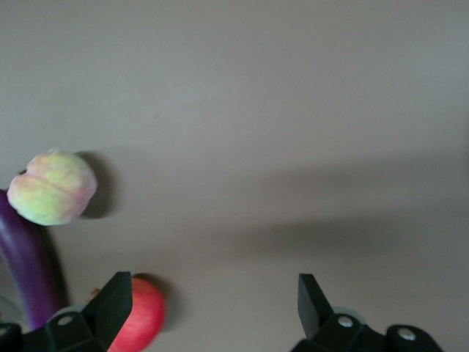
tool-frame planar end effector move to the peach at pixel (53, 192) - Left 16.2 cm, then up 3.3 cm
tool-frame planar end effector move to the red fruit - Left 8.3 cm, then down 10.4 cm
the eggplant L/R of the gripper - Left
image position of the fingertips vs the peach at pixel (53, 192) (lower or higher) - Lower
